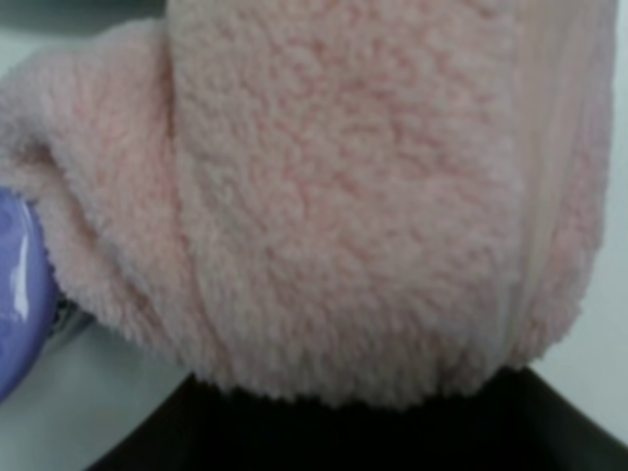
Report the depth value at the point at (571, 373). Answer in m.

around 0.187 m

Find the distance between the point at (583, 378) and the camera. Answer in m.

around 0.187 m

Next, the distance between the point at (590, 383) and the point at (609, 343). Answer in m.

around 0.014 m

